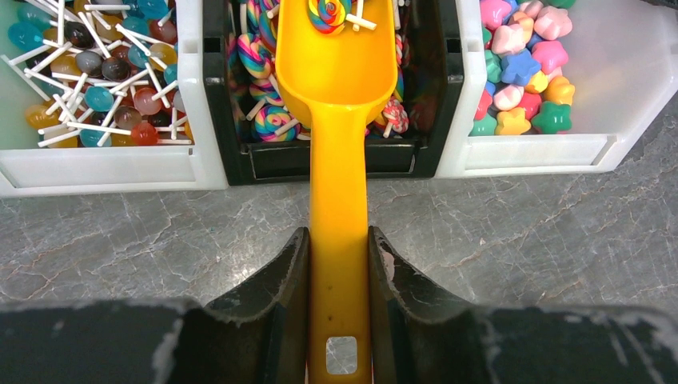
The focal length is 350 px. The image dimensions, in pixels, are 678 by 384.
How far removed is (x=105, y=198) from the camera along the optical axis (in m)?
0.213

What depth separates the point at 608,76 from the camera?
210 mm

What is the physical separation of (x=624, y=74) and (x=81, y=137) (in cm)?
31.3

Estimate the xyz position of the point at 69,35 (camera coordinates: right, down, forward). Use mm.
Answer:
(-153, -88, 191)

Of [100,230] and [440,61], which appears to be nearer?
[440,61]

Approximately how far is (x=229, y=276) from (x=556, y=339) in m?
0.209

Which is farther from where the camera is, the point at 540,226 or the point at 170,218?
the point at 540,226

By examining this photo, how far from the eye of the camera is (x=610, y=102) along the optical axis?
0.687 ft

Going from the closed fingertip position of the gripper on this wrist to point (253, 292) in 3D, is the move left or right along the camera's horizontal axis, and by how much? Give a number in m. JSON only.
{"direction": "left", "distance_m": 0.020}

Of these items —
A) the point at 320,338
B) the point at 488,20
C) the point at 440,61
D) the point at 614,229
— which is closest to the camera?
the point at 320,338

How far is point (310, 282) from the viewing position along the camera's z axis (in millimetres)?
123

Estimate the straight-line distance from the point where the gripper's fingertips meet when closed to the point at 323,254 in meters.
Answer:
0.025

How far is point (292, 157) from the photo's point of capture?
0.190 m

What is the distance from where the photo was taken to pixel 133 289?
0.208 m

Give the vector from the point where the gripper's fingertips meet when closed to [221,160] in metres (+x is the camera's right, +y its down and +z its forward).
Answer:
(-0.063, -0.036, 0.032)

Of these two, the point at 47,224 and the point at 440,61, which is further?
the point at 47,224

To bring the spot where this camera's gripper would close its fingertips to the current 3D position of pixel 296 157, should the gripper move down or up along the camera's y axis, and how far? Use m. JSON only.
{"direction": "up", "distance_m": 0.038}

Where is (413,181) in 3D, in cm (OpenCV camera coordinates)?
(4.7, -0.8, 23.6)

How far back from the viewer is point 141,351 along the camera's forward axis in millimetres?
31

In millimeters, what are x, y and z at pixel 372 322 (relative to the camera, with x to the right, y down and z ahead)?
(9, 40, 107)

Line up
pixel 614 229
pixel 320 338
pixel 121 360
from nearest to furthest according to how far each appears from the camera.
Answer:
1. pixel 121 360
2. pixel 320 338
3. pixel 614 229

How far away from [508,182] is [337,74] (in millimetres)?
147

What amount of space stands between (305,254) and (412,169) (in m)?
0.107

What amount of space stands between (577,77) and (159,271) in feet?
0.982

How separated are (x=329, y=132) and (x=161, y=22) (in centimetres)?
13.4

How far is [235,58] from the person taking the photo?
0.175 meters

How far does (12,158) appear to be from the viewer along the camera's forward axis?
17.0 cm
